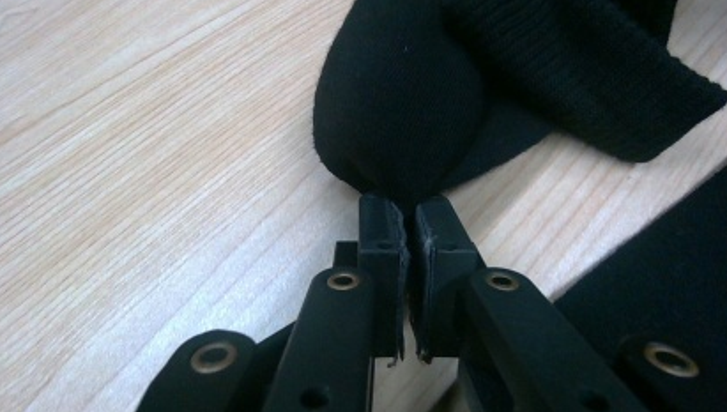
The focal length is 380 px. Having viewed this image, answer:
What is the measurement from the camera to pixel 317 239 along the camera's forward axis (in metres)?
0.116

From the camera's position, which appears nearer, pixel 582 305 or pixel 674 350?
pixel 674 350

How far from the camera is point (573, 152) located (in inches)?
4.81

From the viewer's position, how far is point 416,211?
0.089m

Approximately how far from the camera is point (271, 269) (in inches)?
4.46

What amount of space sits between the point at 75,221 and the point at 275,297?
0.074 m

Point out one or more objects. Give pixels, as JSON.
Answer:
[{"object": "fabric", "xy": [450, 94]}]

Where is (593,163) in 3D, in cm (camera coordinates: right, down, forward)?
(7.2, -1.3, 12.0)

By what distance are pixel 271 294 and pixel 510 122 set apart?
0.085 m

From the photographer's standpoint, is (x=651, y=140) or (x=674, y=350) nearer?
(x=674, y=350)

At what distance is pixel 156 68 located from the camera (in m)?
0.151

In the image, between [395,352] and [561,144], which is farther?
[561,144]

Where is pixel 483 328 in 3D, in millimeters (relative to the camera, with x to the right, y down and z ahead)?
(19, 20, 62)

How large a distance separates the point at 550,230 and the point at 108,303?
132mm

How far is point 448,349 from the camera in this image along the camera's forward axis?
0.077 metres

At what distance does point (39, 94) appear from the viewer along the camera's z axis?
0.489ft

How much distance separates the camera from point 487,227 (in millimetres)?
114

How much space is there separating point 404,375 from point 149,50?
0.156m
